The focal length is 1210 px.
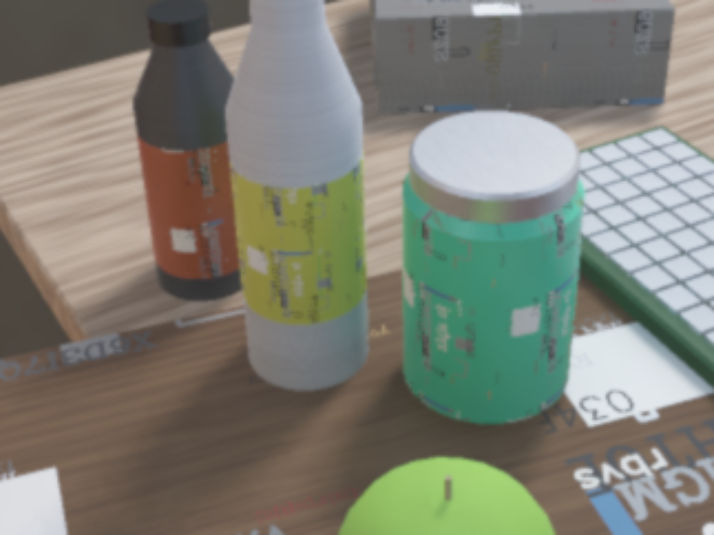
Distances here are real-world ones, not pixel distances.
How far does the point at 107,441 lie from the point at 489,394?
0.578ft

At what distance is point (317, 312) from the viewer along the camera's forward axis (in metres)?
0.560

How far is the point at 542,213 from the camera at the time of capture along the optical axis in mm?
497

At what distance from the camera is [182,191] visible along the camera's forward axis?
1.988ft

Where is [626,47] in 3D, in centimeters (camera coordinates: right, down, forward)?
(17.8, -14.5, 78.3)

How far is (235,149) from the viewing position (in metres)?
0.524

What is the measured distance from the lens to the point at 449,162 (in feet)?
1.671

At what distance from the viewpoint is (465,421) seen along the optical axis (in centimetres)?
56.0

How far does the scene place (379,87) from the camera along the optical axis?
79.6 cm

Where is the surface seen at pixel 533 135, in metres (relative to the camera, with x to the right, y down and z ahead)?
(0.078, -0.058, 0.526)

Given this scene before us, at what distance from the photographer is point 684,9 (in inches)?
36.79

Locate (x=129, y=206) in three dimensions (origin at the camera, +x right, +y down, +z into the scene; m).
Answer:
(-0.136, -0.037, 0.724)

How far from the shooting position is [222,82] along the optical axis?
0.590 m
